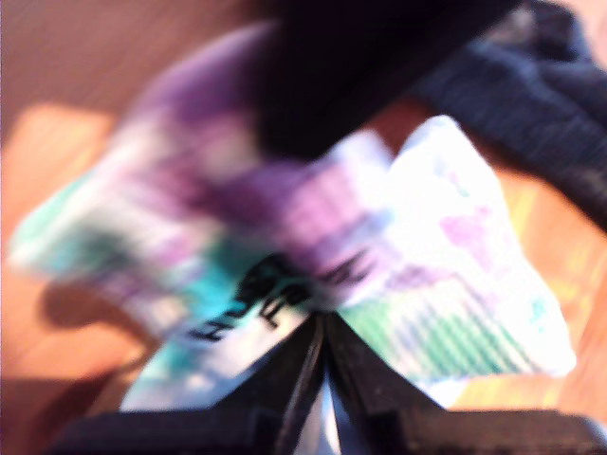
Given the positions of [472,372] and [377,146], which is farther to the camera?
[377,146]

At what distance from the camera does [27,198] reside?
0.450 feet

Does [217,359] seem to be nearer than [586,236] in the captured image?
Yes

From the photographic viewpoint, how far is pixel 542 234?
177 millimetres

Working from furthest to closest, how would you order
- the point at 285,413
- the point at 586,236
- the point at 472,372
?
the point at 586,236 → the point at 472,372 → the point at 285,413

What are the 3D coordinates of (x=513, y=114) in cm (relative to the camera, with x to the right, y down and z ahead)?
(8.1, -5.0, 17.6)

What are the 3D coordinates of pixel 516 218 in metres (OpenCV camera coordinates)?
(0.083, -0.007, 0.176)

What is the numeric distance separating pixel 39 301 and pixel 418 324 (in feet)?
0.38

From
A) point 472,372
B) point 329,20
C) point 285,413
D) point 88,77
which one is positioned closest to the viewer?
point 329,20

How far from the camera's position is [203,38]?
0.530 ft

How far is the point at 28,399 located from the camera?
12.7cm

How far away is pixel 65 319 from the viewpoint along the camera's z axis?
0.436 ft

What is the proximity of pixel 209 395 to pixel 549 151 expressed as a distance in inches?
6.36

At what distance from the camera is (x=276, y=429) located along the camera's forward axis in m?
0.07

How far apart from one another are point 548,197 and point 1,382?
0.21 m

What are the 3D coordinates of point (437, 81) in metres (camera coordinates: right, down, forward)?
(0.050, -0.063, 0.175)

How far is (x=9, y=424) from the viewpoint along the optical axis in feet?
0.41

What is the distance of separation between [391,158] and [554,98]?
72mm

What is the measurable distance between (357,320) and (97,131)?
107mm

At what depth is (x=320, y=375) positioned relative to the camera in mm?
114

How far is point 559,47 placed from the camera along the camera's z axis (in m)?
0.19

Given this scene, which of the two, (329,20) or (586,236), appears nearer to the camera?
(329,20)

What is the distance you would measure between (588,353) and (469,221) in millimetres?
80
